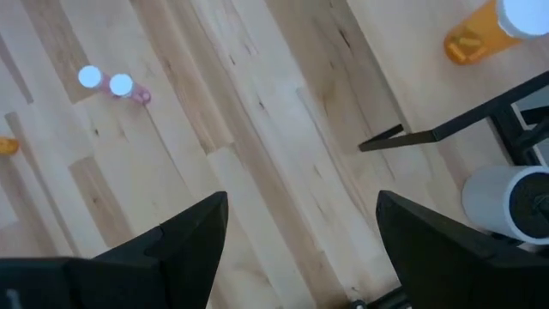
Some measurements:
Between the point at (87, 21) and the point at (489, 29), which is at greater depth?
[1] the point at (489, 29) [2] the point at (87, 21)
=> 2
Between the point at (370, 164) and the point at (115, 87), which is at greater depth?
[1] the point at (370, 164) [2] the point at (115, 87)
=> 1
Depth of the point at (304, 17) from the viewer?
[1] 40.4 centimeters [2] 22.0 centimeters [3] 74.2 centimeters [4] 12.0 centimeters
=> 1
